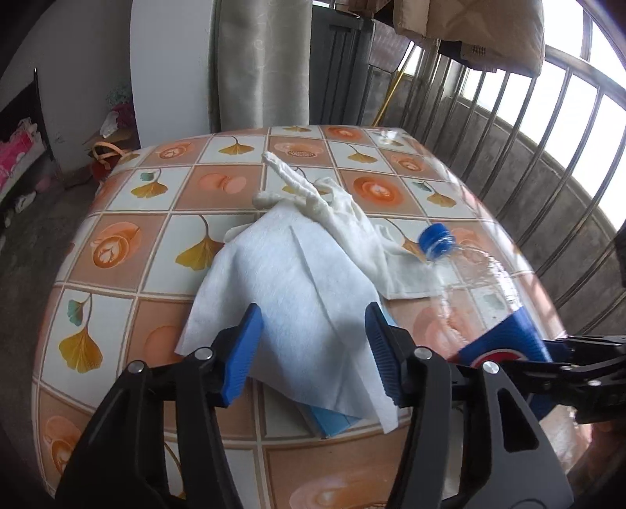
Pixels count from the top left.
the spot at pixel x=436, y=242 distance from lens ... 18.1 cm
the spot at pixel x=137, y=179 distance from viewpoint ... 25.7 cm
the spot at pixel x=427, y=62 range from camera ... 110.4 cm
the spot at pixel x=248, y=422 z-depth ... 11.4 cm
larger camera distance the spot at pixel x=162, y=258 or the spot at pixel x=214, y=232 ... the spot at pixel x=214, y=232
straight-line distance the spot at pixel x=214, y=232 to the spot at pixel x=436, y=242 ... 19.9 cm
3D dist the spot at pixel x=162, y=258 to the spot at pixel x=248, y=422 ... 15.4 cm
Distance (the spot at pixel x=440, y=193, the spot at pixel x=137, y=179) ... 45.0 cm
